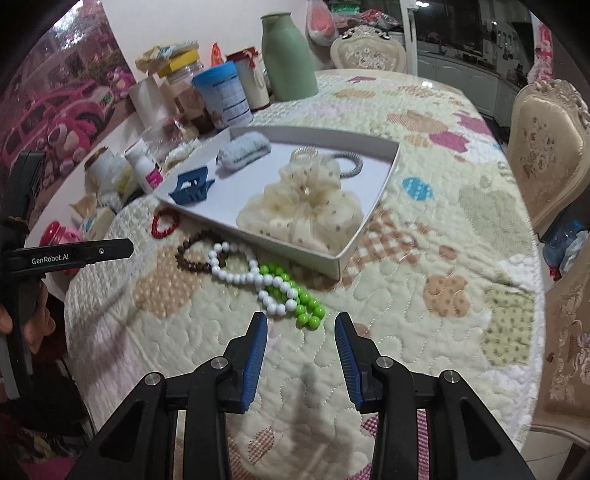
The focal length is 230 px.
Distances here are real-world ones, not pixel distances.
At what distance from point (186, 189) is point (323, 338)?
27.9 centimetres

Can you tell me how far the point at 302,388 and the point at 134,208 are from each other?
0.427 meters

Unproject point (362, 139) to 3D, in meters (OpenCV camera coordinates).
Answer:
(0.095, -0.176, 0.284)

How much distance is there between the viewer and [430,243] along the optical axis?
20.2 cm

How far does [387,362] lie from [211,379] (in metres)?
0.065

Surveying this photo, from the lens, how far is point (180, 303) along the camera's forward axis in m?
0.227

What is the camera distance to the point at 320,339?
17.9 cm

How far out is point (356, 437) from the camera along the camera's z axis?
12.9 cm

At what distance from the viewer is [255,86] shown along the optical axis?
1.470ft

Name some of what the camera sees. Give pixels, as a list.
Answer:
- green bracelet (309, 301)
- green flask (288, 59)

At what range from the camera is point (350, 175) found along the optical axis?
273 mm

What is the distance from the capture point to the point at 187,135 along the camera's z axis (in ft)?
1.479

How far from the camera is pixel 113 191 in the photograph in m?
0.386

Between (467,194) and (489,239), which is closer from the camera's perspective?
(489,239)

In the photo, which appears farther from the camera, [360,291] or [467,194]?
[467,194]

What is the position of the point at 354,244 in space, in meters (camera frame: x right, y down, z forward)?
(0.050, -0.016, 0.193)

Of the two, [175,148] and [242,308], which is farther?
[175,148]

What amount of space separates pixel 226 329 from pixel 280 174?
7.12 inches
